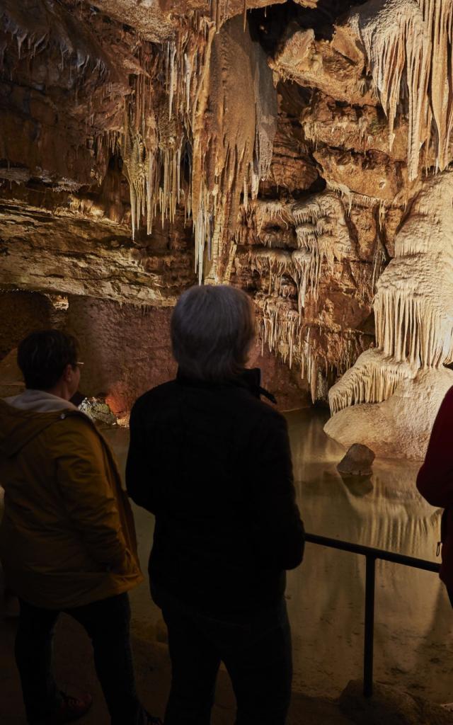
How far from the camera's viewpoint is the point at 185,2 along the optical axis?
543 cm

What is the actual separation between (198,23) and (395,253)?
4.14m

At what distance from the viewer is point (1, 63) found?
17.2ft

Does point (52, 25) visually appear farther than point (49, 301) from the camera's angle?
No

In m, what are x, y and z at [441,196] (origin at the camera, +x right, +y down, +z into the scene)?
(3.03, -2.34, 7.89)

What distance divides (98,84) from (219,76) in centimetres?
175

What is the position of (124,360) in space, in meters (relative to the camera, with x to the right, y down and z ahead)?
(-1.96, -0.03, 10.70)

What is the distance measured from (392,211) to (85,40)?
5.25m

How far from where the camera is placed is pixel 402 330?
26.4ft

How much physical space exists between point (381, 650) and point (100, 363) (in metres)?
7.97

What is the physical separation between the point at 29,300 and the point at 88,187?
2.66m

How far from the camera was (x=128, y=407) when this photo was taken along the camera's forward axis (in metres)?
10.8

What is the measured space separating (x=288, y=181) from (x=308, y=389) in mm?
4976

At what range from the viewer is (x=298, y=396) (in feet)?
41.8

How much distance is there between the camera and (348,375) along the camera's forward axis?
28.9ft

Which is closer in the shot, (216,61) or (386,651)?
(386,651)

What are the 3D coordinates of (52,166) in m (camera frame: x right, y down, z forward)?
(-2.02, -2.27, 6.48)

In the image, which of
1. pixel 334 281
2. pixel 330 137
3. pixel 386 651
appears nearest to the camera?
pixel 386 651

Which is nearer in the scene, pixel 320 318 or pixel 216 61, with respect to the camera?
pixel 216 61

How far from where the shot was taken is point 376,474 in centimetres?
733

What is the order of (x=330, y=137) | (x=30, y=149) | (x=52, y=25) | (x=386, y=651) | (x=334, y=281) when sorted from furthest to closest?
(x=334, y=281), (x=330, y=137), (x=30, y=149), (x=52, y=25), (x=386, y=651)

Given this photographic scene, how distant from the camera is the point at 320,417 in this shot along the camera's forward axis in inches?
461

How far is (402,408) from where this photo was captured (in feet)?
26.1
